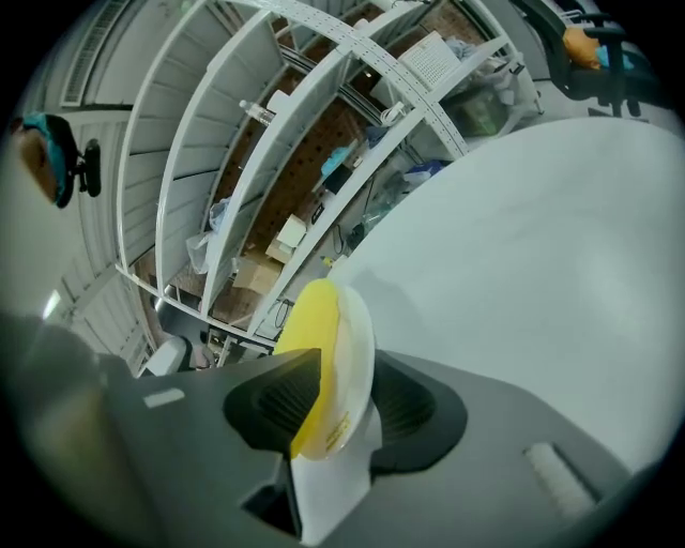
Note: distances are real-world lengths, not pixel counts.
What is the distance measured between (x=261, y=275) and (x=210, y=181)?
86.4 cm

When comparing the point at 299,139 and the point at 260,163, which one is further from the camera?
the point at 299,139

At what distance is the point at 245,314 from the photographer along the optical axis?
1.93m

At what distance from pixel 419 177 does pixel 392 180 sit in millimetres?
232

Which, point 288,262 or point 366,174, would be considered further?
point 288,262

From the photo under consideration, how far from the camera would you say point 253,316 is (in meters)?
1.33

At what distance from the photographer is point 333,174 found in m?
0.70

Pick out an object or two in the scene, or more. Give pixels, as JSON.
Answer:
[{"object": "corn", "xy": [311, 333]}]

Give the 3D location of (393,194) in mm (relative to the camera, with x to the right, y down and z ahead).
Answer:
(331, -540, 1038)

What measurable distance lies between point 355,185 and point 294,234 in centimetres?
41.9

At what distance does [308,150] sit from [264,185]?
1.379ft

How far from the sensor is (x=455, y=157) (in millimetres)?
622

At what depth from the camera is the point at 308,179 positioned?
3.786 feet

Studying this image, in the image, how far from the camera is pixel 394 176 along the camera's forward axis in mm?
1064

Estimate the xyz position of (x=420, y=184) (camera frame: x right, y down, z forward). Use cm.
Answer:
(48.2, -56.7, 92.3)

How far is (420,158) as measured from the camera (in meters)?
1.05

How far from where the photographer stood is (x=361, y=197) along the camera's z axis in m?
1.22
